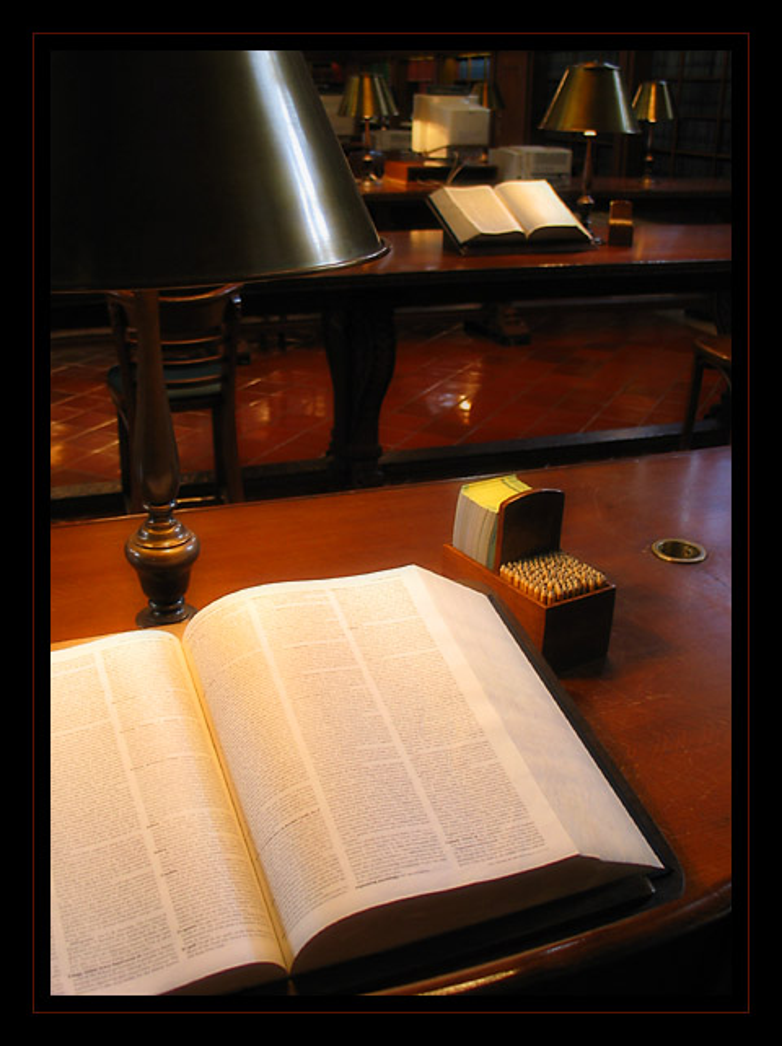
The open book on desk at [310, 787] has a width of 0.370 metres.
